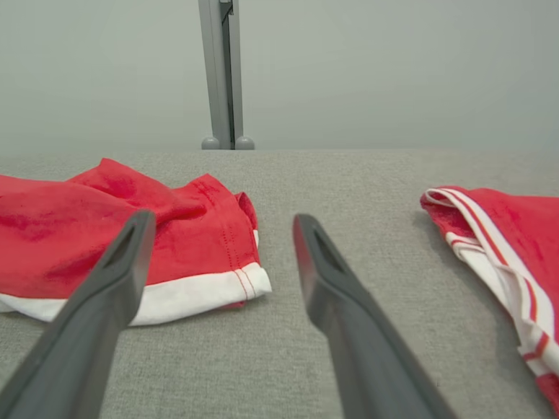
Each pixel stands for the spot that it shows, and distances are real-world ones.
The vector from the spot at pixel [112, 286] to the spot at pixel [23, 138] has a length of 86.4 cm.
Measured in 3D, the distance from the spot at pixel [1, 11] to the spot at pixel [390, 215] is 76.0 cm.
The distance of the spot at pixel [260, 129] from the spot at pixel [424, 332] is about 56.3 cm.
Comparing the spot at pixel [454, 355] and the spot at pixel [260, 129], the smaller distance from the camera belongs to the spot at pixel [454, 355].
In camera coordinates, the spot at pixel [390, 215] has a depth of 31.5 cm.
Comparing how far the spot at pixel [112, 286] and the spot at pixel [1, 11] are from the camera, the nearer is the spot at pixel [112, 286].
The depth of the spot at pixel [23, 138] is 72.1 cm.
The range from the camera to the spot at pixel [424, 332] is 22.2 cm.
